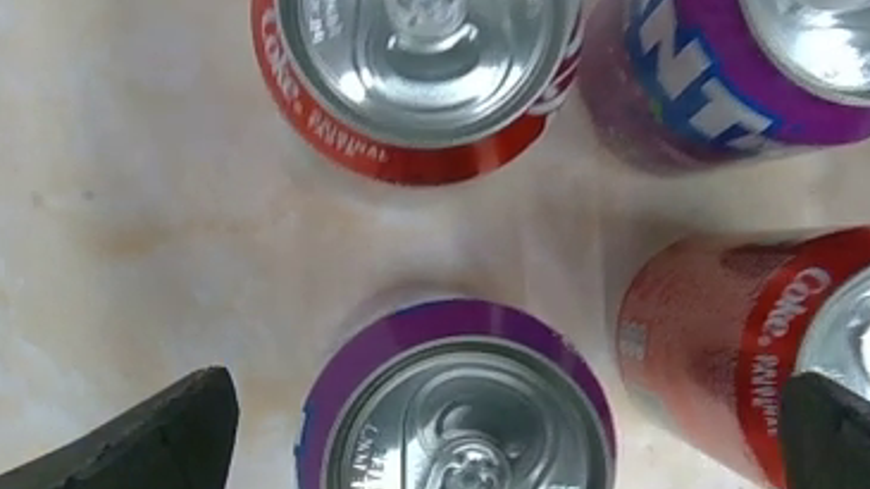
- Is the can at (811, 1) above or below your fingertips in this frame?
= above
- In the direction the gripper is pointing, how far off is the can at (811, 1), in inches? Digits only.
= 3.0
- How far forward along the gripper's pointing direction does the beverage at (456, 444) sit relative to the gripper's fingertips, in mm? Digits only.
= 6
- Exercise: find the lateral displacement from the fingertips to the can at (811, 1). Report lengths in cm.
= right 5.8
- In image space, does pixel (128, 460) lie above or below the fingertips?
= below
